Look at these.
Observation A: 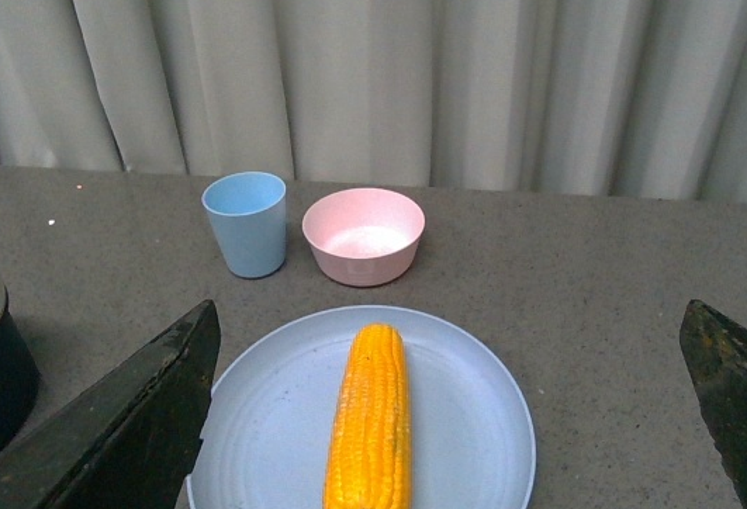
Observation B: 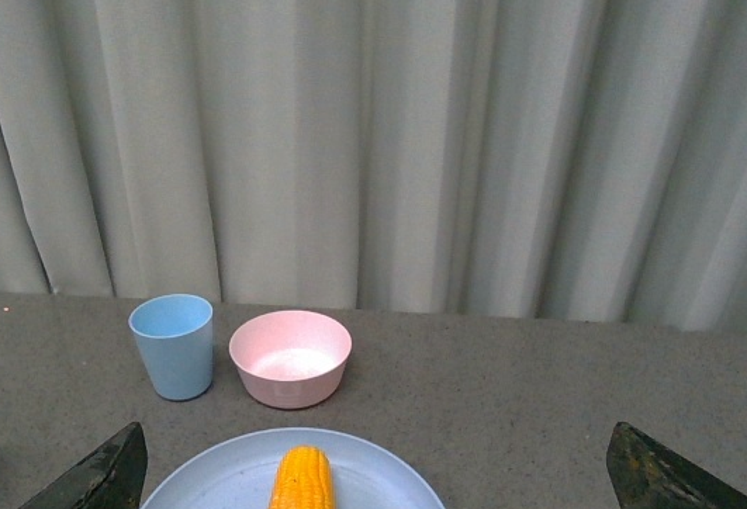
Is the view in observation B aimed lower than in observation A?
no

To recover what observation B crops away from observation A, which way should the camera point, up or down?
down

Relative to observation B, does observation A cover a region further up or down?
down

